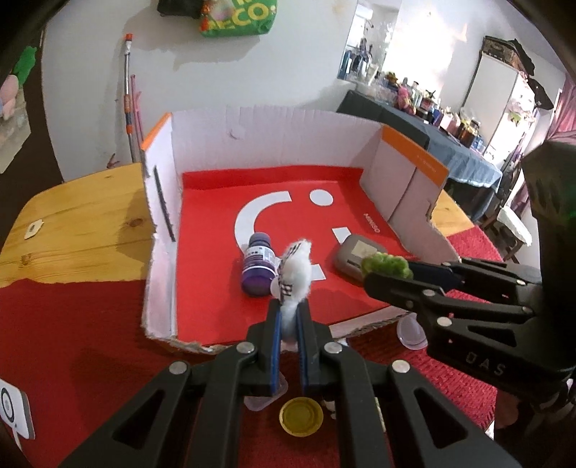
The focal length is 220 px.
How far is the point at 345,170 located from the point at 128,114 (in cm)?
107.7

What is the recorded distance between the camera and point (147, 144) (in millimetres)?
116

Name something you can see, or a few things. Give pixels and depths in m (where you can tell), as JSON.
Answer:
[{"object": "open cardboard box", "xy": [274, 133], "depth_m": 0.241}, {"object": "red cloth", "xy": [72, 342]}, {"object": "grey square case", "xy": [358, 256]}, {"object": "purple bottle", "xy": [257, 265], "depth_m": 0.169}, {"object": "white cotton wad", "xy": [297, 268], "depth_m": 0.107}, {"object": "wooden table", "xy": [83, 220]}]

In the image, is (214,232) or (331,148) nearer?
(214,232)

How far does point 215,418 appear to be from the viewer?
4.4 cm

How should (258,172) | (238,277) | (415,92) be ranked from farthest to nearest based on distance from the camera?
(415,92)
(258,172)
(238,277)

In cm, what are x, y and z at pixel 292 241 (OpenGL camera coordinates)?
(0.3, 0.8, -23.0)

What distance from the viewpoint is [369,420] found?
4.3cm

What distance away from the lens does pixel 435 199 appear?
0.665ft

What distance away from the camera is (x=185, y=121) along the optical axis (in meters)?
0.19

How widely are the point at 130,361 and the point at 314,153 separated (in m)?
0.31

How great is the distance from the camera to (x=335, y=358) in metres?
0.07

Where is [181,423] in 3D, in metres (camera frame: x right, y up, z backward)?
(-0.033, -0.053, -0.046)

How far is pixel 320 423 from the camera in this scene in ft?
0.38

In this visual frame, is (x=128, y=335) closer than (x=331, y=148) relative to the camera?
Yes

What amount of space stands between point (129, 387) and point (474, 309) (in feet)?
0.74

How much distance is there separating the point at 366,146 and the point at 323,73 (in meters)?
1.08

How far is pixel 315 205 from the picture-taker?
0.910ft
